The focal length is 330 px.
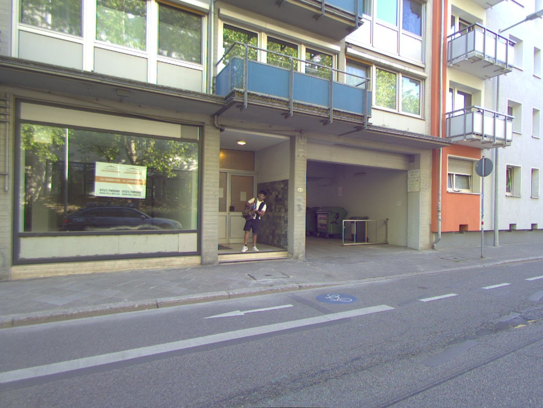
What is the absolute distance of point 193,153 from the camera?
887cm

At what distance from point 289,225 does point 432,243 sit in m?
6.01

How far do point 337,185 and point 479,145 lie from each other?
621cm

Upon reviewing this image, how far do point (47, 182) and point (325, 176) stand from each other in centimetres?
1144

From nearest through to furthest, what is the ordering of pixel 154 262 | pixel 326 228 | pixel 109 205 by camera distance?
pixel 154 262, pixel 326 228, pixel 109 205

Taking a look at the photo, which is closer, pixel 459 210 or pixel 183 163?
pixel 183 163

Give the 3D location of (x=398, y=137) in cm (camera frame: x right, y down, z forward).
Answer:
(404, -203, 1034)

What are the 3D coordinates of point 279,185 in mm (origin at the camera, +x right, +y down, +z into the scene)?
(242, -528, 9987)

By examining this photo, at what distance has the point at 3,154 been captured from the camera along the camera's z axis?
21.7ft

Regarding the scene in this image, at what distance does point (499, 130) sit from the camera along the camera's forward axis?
11933 millimetres

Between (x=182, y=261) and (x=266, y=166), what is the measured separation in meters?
4.13

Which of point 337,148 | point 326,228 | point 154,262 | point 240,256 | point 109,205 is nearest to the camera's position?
point 154,262

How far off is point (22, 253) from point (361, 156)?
370 inches

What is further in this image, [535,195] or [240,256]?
[535,195]

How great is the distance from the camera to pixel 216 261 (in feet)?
27.4

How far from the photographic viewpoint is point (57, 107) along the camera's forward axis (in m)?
7.04

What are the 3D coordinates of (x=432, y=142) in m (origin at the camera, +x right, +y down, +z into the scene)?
(5.53, -2.02, 11.18)

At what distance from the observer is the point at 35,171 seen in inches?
440

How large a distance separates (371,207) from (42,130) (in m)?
11.4

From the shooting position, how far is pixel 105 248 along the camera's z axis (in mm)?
7482

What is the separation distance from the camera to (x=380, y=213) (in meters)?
13.6

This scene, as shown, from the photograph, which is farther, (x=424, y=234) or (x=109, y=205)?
(x=109, y=205)

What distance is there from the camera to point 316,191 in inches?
700
